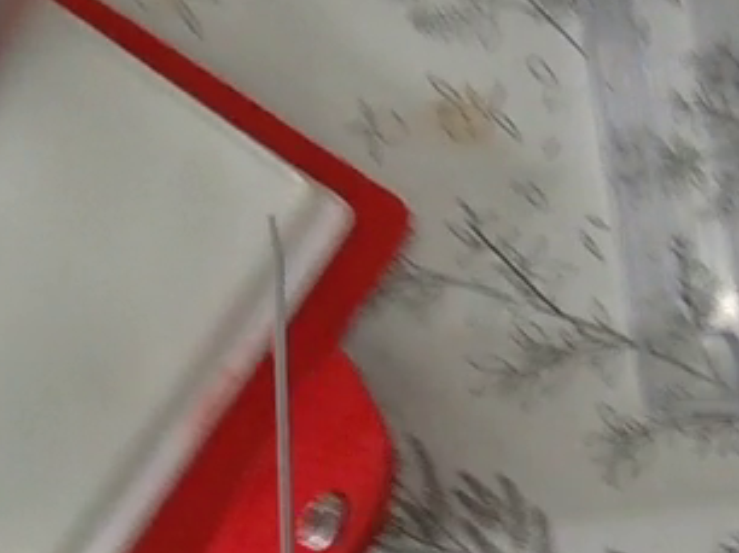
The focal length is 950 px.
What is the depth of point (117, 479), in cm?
17.6
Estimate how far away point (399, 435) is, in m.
0.18
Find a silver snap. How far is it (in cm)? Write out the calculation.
Position in the image: (319, 522)
Opposite edges: (307, 549), (335, 493)
Size in pixels = sqrt((335 - 307)**2 + (549 - 493)**2) = 63 px
Actual size ~ 1.2 cm
Depth = focal length * actual size / size in pixels = 950 * 1.2 / 63 = 18.1 cm
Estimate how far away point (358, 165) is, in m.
0.18
